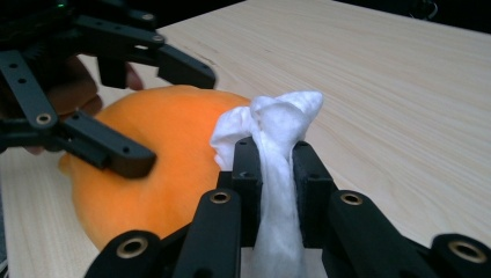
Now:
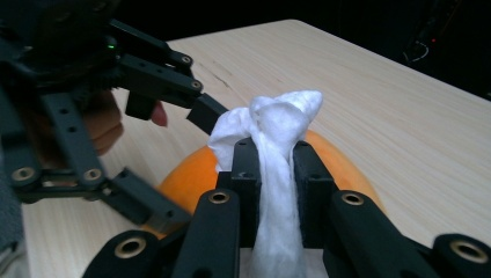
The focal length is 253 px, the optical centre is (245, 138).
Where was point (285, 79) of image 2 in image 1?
[274, 48]
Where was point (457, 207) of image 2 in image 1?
[479, 155]
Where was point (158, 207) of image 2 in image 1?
moved
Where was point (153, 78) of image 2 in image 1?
moved
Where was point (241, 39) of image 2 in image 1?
[227, 17]
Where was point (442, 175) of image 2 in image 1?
[459, 122]
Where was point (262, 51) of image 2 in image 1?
[249, 25]
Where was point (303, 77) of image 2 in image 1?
[295, 43]
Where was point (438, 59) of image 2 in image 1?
[449, 16]
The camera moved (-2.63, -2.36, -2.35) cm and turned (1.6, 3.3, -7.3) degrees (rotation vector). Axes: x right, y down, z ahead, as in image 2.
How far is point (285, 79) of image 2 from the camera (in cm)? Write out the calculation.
Match in image 1: (274, 48)
Lens distortion: small
With the camera's turn undone = (274, 48) rotated by (-1.6, -3.3, 7.3) degrees = (270, 60)
Disparity in y = 60 − 79 = -19 px
Pixels from centre = 60 − 138 = -78 px
Depth = (focal length × move down − pixels from centre × move ahead) ÷ disparity = (253 × (-2.36) − (-78) × (-2.35)) ÷ (-19) = (-597.08 − 183.3) ÷ (-19) = -780.38 ÷ (-19) = 41.1 cm
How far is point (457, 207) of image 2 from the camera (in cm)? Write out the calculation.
Match in image 1: (479, 155)
Lens distortion: small
With the camera's turn undone = (479, 155) rotated by (-1.6, -3.3, 7.3) degrees = (450, 188)
Disparity in y = 188 − 207 = -19 px
Pixels from centre = 188 − 138 = 50 px
Depth = (focal length × move down − pixels from centre × move ahead) ÷ disparity = (253 × (-2.36) − 50 × (-2.35)) ÷ (-19) = (-597.08 − (-117.5)) ÷ (-19) = -479.58 ÷ (-19) = 25.2 cm
